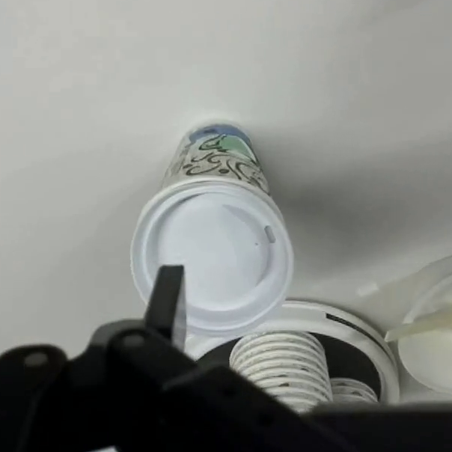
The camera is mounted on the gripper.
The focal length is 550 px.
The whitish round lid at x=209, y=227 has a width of 9.2 centimetres.
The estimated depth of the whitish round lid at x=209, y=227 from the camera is 31.3 centimetres.
